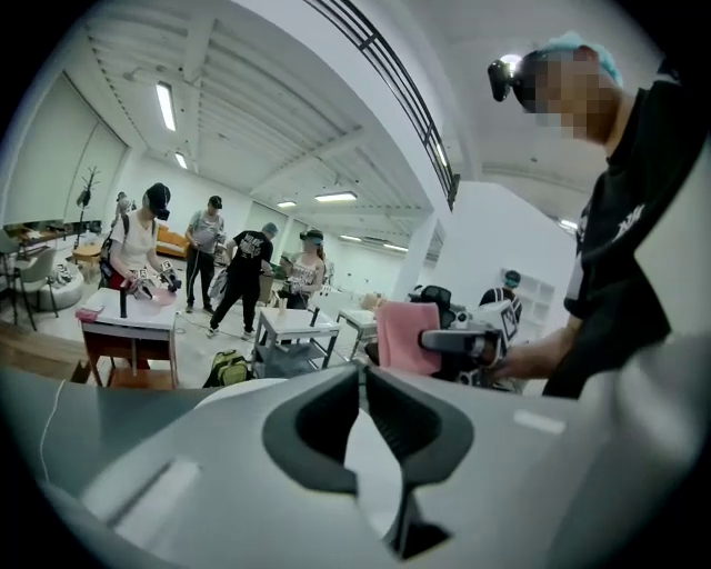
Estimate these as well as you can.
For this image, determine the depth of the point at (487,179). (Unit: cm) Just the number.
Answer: 457.3
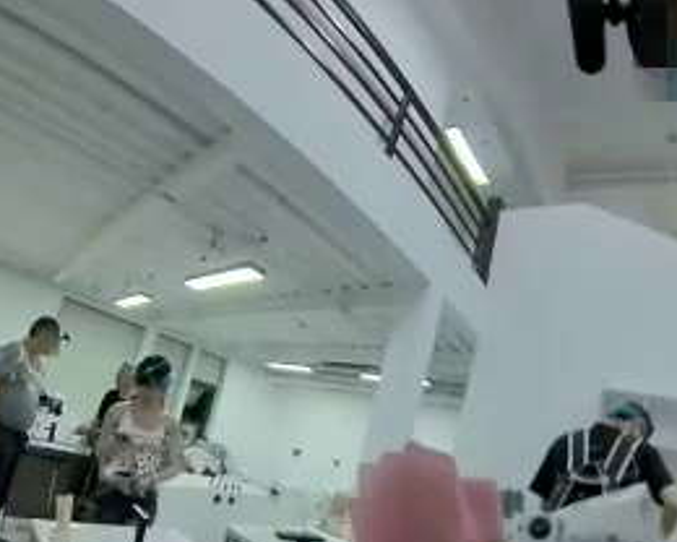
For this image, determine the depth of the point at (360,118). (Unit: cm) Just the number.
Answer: 250.8
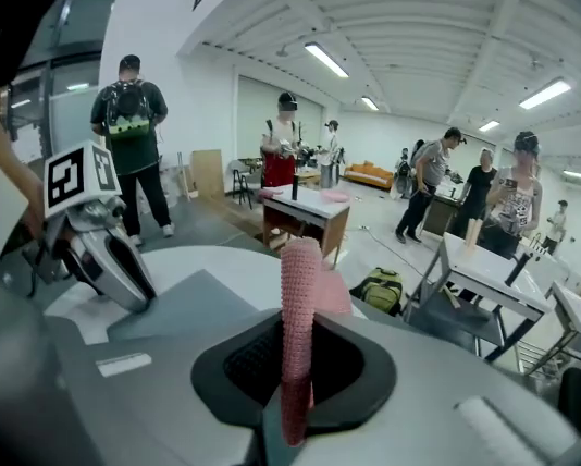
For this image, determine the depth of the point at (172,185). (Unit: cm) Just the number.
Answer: 209.9
